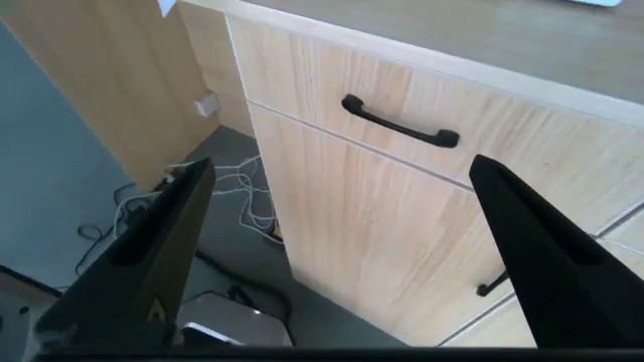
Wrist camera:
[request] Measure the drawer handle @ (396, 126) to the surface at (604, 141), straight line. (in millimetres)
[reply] 184 millimetres.
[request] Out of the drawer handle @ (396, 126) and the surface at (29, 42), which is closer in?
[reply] The drawer handle @ (396, 126).
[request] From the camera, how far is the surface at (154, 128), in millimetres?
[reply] 1346 millimetres.
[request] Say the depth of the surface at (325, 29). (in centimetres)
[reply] 33 centimetres.
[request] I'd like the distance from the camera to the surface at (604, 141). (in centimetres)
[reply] 28 centimetres.
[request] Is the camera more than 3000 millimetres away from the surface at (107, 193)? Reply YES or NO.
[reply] NO.
